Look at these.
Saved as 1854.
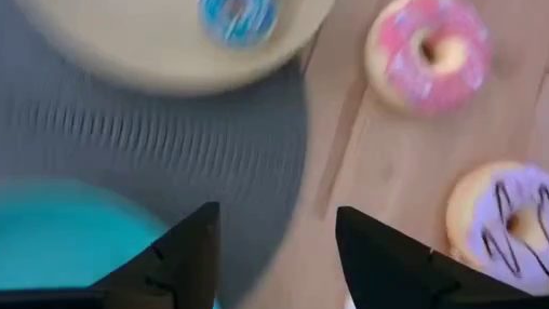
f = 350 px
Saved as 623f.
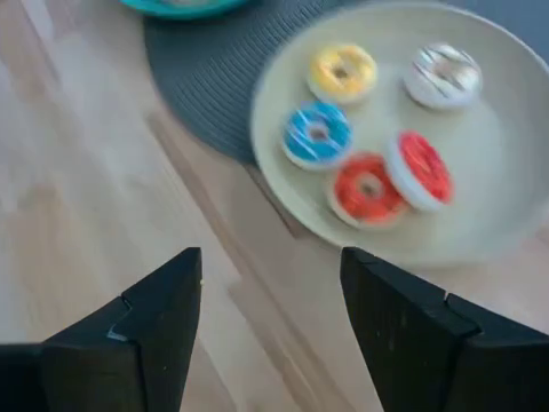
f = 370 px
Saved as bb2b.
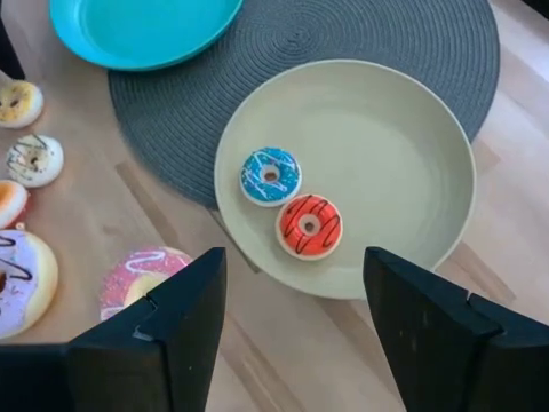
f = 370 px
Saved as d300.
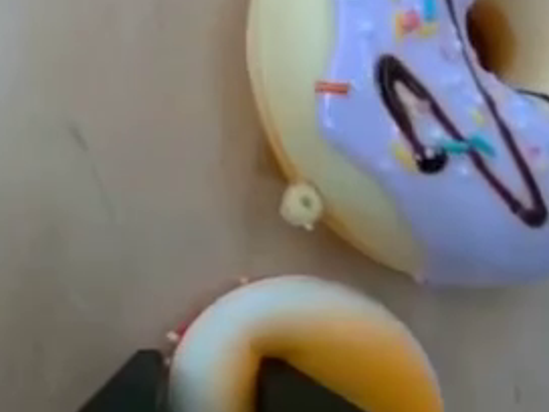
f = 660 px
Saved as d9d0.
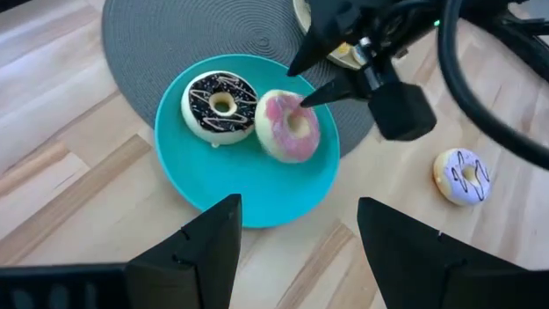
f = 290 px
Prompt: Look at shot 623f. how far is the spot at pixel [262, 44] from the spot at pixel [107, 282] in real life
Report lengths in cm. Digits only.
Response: 23

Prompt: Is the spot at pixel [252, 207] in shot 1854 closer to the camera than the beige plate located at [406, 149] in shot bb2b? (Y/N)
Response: Y.

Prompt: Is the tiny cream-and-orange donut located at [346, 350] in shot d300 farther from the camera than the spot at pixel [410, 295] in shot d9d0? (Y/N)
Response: Y.

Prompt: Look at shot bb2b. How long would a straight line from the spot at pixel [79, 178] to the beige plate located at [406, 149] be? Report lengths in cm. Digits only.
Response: 29

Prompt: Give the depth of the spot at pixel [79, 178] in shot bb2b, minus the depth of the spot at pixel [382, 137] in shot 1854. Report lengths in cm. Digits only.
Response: 9

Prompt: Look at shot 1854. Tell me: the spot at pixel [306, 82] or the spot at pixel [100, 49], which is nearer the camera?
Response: spot at pixel [100, 49]

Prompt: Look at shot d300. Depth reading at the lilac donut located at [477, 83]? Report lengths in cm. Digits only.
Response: 9

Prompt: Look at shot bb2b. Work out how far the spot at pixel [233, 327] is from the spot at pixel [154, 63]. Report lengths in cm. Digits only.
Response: 24

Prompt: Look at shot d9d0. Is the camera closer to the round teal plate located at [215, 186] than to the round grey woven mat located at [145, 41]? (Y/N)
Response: Y.

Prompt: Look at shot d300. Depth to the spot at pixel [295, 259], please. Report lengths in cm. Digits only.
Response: 11

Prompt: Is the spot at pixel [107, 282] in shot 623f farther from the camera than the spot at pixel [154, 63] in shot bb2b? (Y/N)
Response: N.

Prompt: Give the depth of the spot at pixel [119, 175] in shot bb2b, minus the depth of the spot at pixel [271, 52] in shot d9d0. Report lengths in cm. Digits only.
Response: -6

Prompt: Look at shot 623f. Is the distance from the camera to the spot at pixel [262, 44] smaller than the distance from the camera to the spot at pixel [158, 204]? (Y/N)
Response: N.

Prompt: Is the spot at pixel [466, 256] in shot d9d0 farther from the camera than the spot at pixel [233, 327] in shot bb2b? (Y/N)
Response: N.

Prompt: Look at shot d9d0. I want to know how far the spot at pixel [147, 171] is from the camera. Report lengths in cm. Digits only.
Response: 27

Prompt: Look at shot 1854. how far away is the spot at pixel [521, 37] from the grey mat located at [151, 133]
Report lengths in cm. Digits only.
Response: 28

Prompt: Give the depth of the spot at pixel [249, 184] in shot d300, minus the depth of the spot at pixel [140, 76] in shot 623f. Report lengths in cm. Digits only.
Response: -21

